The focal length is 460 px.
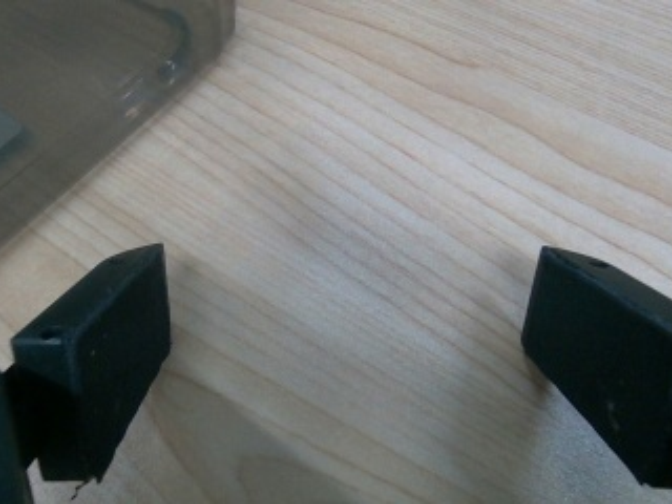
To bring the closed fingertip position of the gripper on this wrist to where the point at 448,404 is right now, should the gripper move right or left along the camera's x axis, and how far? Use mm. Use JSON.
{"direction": "right", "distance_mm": 23}

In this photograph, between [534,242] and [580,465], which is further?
[534,242]

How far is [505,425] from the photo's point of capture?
9.6cm

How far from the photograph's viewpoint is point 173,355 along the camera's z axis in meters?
0.097

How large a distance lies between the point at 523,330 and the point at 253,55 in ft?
0.365

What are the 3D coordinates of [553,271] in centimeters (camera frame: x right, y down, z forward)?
(3.9, 0.4, 8.4)

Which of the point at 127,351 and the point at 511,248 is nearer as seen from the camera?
the point at 127,351

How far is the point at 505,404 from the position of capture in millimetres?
98

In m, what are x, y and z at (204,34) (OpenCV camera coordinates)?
(-0.043, -0.071, 0.146)

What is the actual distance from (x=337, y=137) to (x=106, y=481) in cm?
9.9

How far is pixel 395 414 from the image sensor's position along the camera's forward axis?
0.095m

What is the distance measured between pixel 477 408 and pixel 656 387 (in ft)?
0.123

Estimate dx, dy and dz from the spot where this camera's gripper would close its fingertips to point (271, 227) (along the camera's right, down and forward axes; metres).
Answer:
(-0.016, -0.012, 0.001)

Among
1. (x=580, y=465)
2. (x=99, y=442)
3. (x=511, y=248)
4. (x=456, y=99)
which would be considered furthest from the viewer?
(x=456, y=99)

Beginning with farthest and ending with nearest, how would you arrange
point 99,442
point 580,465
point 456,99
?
point 456,99
point 580,465
point 99,442

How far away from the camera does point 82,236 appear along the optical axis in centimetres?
10.9

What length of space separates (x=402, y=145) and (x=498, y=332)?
56 millimetres

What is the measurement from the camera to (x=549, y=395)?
0.099m

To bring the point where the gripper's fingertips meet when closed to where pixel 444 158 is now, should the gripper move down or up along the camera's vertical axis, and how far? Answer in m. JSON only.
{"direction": "up", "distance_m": 0.032}

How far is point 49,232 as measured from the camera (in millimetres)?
109

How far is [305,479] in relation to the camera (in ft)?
0.289

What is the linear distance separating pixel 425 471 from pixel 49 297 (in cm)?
9.1

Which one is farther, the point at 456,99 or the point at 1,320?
the point at 456,99

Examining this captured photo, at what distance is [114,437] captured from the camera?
6.7 cm

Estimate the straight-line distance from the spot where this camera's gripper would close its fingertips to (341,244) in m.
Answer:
0.008

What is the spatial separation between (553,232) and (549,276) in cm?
3.7

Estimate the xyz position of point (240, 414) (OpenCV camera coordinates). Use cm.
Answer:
(-2.0, 3.3, 9.3)
